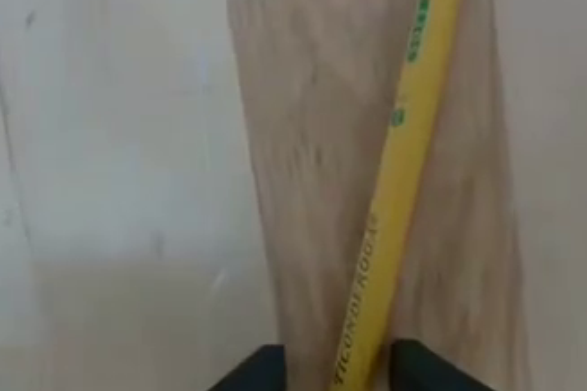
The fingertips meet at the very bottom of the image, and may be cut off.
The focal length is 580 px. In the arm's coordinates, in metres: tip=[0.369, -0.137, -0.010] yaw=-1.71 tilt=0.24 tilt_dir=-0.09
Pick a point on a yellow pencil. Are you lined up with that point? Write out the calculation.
Yellow pencil: at (372, 293)
Going straight down, the gripper lands at: (341, 372)
Gap right in the image ≈ 0.005 m
Gap up in the image ≈ 0.016 m
Image right, in the arm's axes = (cos(yaw), sin(yaw)) = (cos(-1.71), sin(-1.71)) = (-0.139, -0.990)
Image up, in the arm's axes = (-sin(yaw), cos(yaw)) = (0.990, -0.139)
Move = gap right * image right + gap up * image up = 0.005 * (-0.139, -0.990) + 0.016 * (0.990, -0.139) = (0.015, -0.007) m
Target = tip + move = (0.369, -0.137) + (0.015, -0.007) = (0.384, -0.144) m
Distance to move = sqrt(0.015^2 + (-0.007)^2) = 0.017 m
Lined up (within 0.02 m)? 0.017 < 0.02, so yes
